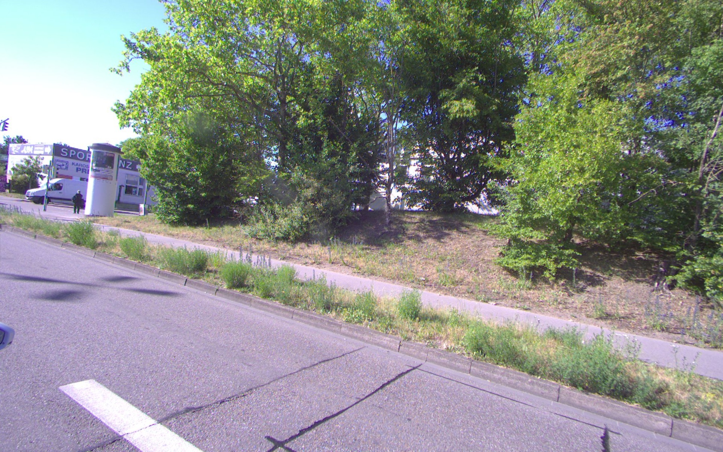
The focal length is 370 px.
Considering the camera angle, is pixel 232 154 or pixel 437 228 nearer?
pixel 437 228

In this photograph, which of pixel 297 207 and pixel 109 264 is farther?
pixel 297 207

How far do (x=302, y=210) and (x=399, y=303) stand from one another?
774cm

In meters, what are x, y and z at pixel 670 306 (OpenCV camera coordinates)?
(6.72, 1.49, 8.13)

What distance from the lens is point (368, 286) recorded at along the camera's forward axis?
9.19 metres

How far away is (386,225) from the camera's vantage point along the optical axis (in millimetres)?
14373

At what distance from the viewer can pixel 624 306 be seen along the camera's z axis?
8.30m

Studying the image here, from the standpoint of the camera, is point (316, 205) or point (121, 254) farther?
point (316, 205)

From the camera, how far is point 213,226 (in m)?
16.9

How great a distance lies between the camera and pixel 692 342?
22.6 feet

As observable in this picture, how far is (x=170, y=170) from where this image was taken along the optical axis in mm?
16573

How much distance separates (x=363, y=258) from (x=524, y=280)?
471 cm

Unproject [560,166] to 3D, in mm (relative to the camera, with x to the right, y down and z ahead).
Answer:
(4631, -1567, 8711)

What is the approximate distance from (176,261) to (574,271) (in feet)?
32.5

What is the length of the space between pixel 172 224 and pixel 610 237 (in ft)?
56.4

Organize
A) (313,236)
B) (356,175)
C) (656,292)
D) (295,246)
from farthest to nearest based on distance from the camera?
(356,175) → (313,236) → (295,246) → (656,292)

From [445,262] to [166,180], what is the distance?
14.4 metres

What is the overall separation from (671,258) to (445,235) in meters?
6.22

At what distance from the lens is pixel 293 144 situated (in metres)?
16.5

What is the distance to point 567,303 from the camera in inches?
338

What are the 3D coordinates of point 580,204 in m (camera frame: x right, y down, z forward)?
(5.01, -0.71, 8.58)

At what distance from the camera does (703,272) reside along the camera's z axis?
7.65m

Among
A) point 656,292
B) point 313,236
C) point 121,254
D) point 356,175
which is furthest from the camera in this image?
point 356,175
